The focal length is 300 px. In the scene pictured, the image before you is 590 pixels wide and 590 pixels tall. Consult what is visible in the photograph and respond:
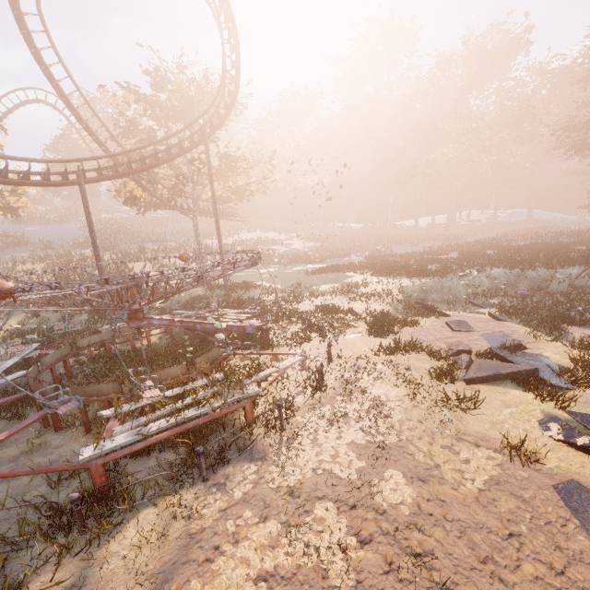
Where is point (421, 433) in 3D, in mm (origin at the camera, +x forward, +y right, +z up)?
(6633, 2850, -3119)

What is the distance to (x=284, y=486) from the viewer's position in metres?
5.49

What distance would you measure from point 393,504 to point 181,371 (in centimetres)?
648

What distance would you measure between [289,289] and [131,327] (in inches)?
481

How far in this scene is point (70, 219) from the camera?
5928 cm

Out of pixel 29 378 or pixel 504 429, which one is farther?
pixel 29 378

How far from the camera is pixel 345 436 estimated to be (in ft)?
21.6

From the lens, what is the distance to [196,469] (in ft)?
20.0

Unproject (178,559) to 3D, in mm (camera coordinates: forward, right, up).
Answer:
(4391, -1736, -3931)

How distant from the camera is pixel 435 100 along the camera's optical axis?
178 ft

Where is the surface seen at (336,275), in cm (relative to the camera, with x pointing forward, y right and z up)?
(2630, 366, 177)

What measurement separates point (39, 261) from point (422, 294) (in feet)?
140

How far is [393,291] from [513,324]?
240 inches

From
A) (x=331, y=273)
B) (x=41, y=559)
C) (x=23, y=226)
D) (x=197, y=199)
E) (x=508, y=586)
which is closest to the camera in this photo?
(x=508, y=586)

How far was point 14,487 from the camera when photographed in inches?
249

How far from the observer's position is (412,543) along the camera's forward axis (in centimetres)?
432

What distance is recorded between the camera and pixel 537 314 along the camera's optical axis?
1397cm

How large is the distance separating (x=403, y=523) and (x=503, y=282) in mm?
18274

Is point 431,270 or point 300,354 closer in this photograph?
point 300,354

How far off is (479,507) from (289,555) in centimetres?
337

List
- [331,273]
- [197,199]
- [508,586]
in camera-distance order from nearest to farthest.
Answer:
[508,586] < [331,273] < [197,199]

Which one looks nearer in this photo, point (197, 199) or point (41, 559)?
point (41, 559)

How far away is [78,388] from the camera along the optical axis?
799cm
